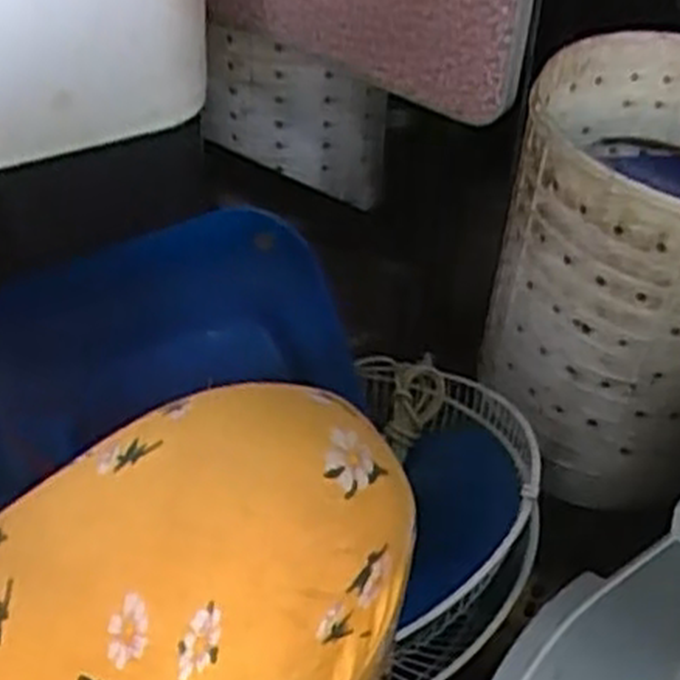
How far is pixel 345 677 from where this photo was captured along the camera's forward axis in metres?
0.34

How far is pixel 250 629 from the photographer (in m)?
0.31

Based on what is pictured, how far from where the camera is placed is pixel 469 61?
76.9 centimetres

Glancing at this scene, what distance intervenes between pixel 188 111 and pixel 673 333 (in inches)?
15.76

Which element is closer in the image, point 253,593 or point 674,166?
point 253,593

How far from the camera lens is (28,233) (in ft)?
2.31

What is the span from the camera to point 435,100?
0.82 metres

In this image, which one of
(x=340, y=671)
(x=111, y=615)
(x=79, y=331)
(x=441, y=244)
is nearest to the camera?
(x=111, y=615)

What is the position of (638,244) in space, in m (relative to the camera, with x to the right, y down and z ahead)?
(0.218, -0.069, 0.702)

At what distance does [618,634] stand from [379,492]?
9.5 centimetres

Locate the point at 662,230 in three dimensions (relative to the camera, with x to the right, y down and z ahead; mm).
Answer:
(229, -77, 682)

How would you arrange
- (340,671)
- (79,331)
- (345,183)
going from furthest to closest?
1. (345,183)
2. (79,331)
3. (340,671)

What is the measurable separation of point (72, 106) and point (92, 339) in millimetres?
161

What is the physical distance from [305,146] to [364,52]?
271 mm

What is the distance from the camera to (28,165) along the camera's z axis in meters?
0.68

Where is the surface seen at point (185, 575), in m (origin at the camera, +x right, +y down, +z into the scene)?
(-0.050, 0.076, 0.306)

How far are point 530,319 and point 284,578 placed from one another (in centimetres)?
54.1

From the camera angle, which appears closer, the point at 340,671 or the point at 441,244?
the point at 340,671

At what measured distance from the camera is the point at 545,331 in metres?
0.80

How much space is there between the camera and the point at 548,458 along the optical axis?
87.3cm

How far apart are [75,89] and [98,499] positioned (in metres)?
0.41

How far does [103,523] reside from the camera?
0.31 metres

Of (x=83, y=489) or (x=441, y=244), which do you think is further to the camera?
(x=441, y=244)
